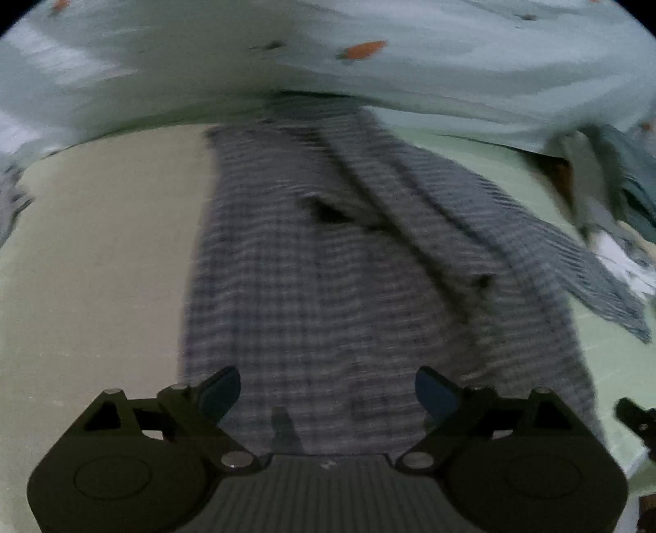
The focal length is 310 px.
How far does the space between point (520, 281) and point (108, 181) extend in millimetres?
552

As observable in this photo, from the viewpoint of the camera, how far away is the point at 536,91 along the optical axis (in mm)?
343

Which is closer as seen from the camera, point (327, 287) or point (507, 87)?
point (327, 287)

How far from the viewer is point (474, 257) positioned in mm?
299

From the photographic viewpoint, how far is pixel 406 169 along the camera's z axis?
0.35 metres

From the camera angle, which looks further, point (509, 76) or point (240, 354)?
point (509, 76)

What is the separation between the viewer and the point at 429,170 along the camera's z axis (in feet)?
1.18

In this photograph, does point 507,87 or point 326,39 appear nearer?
point 326,39

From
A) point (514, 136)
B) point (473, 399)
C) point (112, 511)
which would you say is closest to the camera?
point (112, 511)

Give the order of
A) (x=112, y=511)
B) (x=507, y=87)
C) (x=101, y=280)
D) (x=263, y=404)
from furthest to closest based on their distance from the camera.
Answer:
(x=507, y=87), (x=101, y=280), (x=263, y=404), (x=112, y=511)

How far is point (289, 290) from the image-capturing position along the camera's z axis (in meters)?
0.25

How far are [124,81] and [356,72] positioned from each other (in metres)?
0.36

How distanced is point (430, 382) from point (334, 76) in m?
0.43

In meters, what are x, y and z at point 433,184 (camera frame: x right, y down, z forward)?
(0.128, -0.139, 0.344)

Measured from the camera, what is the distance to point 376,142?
0.39 m

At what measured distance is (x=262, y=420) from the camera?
7.62 inches

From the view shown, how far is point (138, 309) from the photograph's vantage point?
24.0 centimetres

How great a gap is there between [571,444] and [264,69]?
48.1cm

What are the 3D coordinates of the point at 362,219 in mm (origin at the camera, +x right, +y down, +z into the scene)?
(32, -78, 300)

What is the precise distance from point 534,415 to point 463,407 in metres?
0.02

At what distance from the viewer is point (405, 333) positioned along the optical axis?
0.25m

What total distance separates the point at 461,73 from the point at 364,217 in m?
0.31

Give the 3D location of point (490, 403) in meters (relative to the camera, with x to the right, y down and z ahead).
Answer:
(0.051, 0.034, 0.083)
